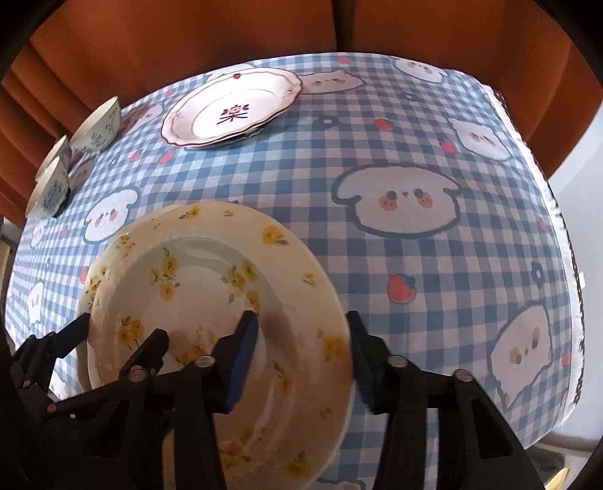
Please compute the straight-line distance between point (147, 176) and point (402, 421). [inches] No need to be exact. 13 inches.
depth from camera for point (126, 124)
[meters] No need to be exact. 0.31 meters.
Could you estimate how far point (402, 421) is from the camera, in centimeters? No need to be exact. 5 centimeters.
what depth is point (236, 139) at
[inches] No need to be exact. 9 inches.
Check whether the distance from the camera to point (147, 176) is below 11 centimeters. No.
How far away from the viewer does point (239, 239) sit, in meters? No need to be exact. 0.13 meters.
